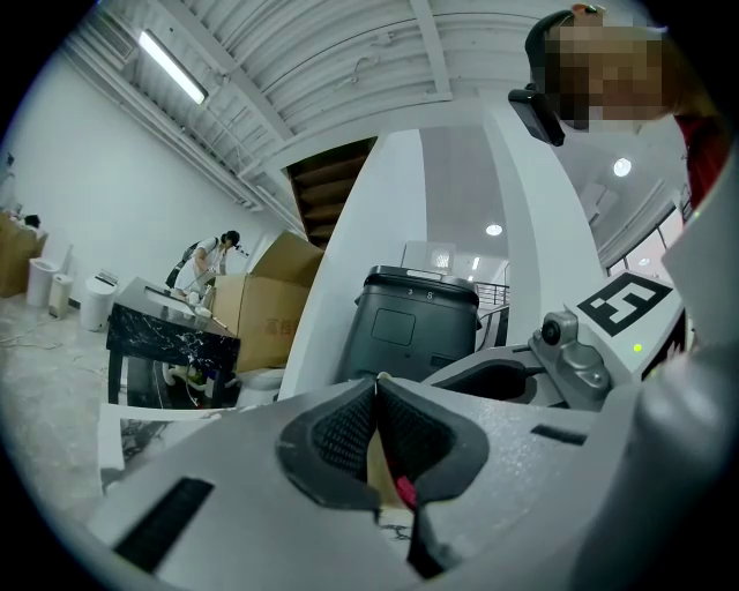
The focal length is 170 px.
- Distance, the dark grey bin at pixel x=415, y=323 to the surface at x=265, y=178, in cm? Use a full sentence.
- Measured point to point, the dark grey bin at pixel x=415, y=323 and the surface at x=265, y=178 are 305.0cm apart.
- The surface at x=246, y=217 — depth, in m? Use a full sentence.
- From the viewpoint of this photo, the surface at x=246, y=217 is 2.778m away.
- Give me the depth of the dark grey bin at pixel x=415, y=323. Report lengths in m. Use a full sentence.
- The z-distance from the camera to the dark grey bin at pixel x=415, y=323 is 0.659m.
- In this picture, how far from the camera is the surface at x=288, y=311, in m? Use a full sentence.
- Along the camera's viewing axis, the surface at x=288, y=311 is 0.888m out.
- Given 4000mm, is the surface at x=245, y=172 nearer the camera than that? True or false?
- True
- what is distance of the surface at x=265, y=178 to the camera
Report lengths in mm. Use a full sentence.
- The surface at x=265, y=178 appears at a camera distance of 2169mm.
